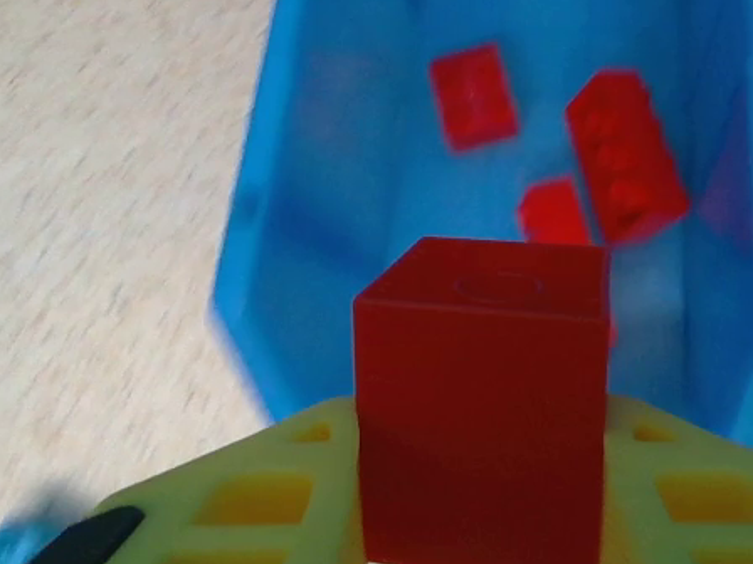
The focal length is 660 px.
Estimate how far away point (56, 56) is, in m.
0.359
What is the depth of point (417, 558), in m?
0.082
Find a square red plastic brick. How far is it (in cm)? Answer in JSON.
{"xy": [468, 81], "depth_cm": 29.0}
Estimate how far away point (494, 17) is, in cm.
31.7
